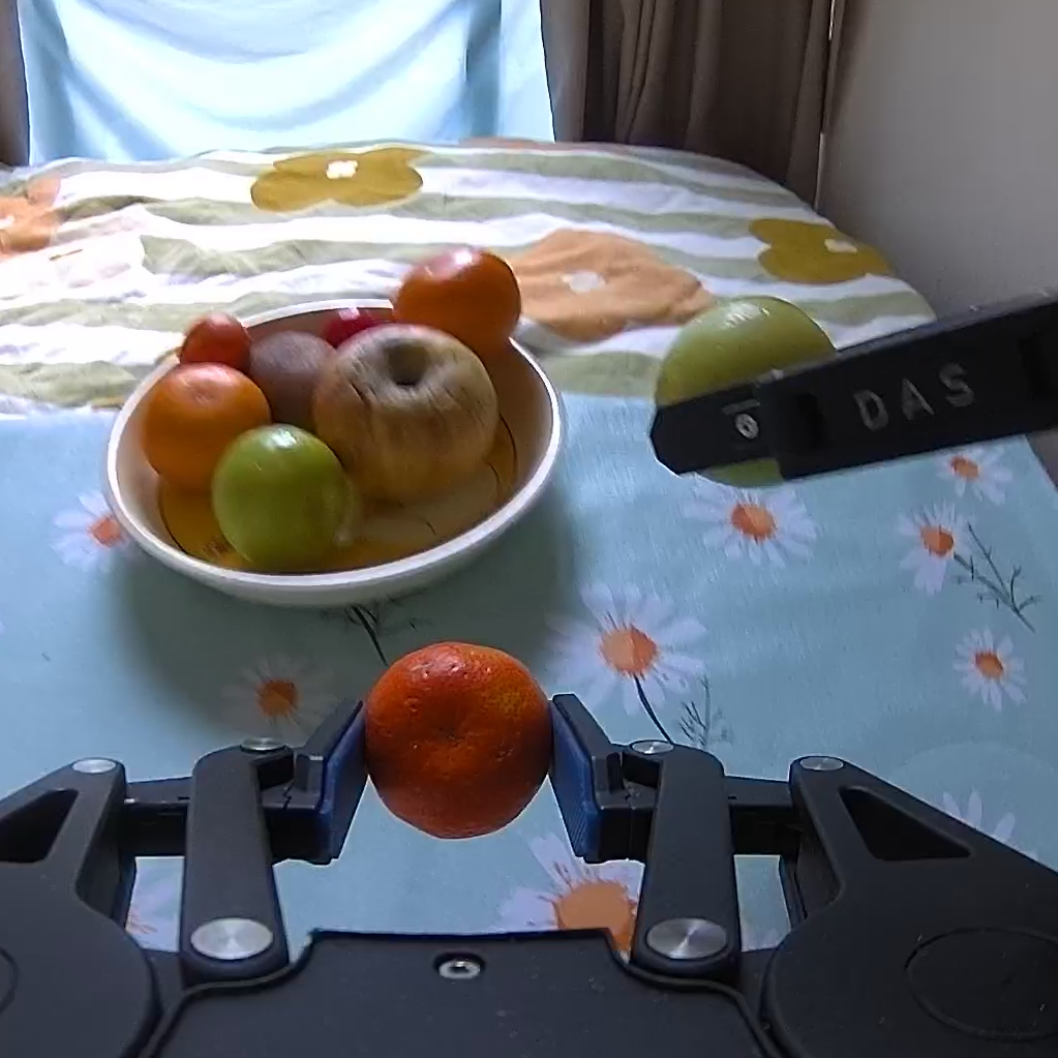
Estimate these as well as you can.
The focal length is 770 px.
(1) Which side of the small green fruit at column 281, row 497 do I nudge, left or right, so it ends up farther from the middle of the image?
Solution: right
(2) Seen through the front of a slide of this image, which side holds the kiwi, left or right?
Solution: left
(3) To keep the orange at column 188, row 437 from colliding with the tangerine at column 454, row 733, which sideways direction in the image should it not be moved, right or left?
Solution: right
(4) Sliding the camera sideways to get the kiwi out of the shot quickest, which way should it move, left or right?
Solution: right
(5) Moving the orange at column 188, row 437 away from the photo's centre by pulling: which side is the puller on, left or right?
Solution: left
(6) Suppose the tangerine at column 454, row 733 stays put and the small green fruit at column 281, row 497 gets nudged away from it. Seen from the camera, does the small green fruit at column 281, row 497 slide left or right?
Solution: left
